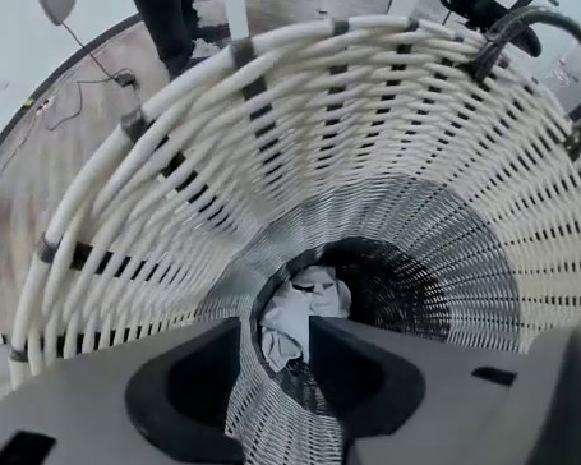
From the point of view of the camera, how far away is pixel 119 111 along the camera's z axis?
1.727 ft

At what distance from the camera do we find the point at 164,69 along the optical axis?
1.932 feet

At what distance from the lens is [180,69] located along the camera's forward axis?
1.553ft

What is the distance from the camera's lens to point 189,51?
43.6cm
